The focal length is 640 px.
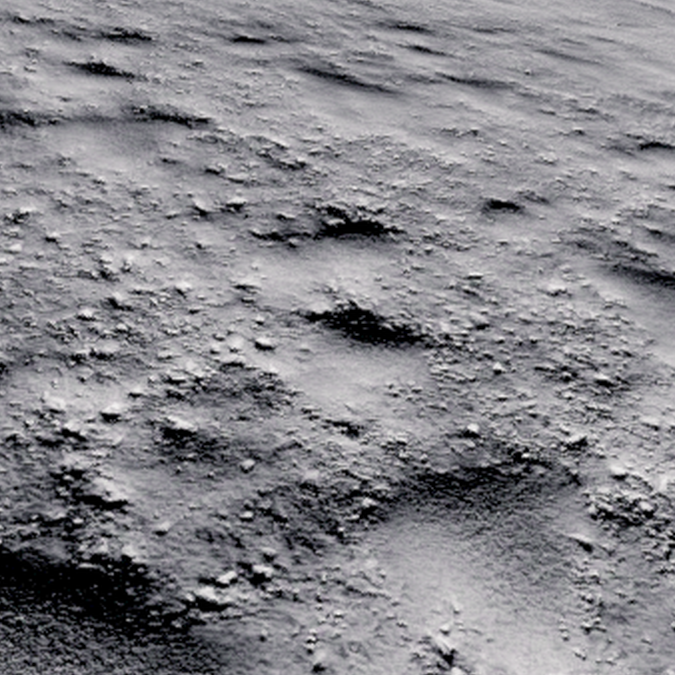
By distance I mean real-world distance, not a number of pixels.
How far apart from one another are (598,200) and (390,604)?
13.5ft

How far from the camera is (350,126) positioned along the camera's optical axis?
5.82m

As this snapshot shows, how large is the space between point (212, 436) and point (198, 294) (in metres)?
1.04

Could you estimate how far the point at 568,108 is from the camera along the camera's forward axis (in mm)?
7077

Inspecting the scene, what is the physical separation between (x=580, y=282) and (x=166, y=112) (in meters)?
3.74

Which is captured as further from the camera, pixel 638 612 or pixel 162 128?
pixel 162 128

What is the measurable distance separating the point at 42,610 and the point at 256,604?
73cm

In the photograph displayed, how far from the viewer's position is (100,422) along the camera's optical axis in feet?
9.90

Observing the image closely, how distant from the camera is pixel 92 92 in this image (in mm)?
5640

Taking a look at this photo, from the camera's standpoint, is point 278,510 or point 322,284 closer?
point 278,510

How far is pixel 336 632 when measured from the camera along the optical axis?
245 cm

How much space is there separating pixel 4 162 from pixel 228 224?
1646 millimetres

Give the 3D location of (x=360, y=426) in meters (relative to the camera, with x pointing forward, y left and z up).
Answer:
(3.18, -0.13, -0.42)

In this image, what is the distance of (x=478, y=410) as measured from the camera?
3337mm

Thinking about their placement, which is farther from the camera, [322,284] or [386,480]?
[322,284]

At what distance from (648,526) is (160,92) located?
17.2 feet

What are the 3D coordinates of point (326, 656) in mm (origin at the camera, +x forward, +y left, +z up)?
(2382, 25, -1111)

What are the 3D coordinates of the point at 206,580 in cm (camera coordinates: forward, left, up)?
(255, 48, -90)

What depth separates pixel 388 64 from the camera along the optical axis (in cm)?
740

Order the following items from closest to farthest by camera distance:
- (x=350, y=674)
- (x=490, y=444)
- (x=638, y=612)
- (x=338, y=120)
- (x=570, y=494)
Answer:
(x=350, y=674) < (x=638, y=612) < (x=570, y=494) < (x=490, y=444) < (x=338, y=120)

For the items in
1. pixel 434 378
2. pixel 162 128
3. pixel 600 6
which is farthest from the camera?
pixel 600 6

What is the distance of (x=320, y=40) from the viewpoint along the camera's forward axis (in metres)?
7.75

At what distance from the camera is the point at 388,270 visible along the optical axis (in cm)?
418
